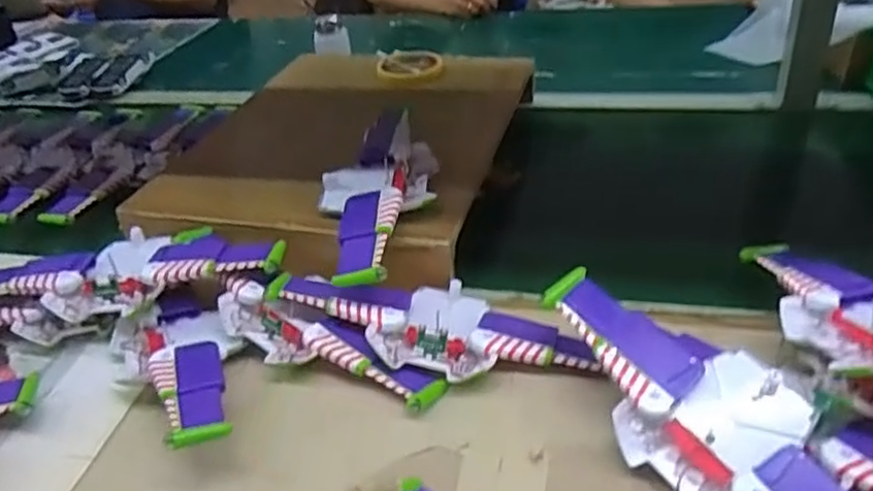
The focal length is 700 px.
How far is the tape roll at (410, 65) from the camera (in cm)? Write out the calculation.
Edge pixels: (376, 65), (444, 65)
True size ~ 9.5 cm
Size in the image = 444 - 376 = 68 px
Distance = focal length * true size / size in the image = 700 * 9.5 / 68 = 97.8 cm
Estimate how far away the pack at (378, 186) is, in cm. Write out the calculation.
Edge pixels: (423, 142), (334, 285)
True size ~ 16.1 cm
Size in the image = sqrt((423 - 334)**2 + (285 - 142)**2) = 168 px
Distance = focal length * true size / size in the image = 700 * 16.1 / 168 = 67.1 cm
